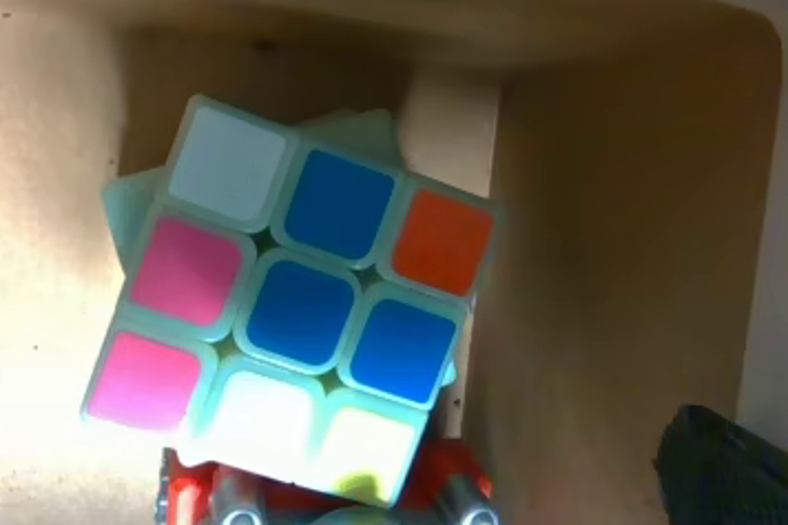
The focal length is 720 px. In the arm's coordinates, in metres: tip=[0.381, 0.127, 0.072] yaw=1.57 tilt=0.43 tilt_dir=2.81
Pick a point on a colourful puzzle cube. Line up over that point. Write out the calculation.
Colourful puzzle cube: pixel (293, 297)
Spot straight below the gripper: (292, 404)
Gap right in the image ≈ 0.000 m
Gap up in the image ≈ 0.018 m
Image right, in the arm's axes = (cos(yaw), sin(yaw)) = (cos(1.57), sin(1.57)) = (0.001, 1.000)
Image up, in the arm's axes = (-sin(yaw), cos(yaw)) = (-1.000, 0.001)
Move = gap right × image right + gap up × image up = 0.000 × (0.001, 1.000) + 0.018 × (-1.000, 0.001) = (-0.018, 0.000) m
Target = tip + move = (0.381, 0.127) + (-0.018, 0.000) = (0.363, 0.127) m
Distance to move = √((-0.018)² + 0.000²) = 0.018 m
Lined up before the move (within 0.02 m)? 0.018 < 0.02, so yes
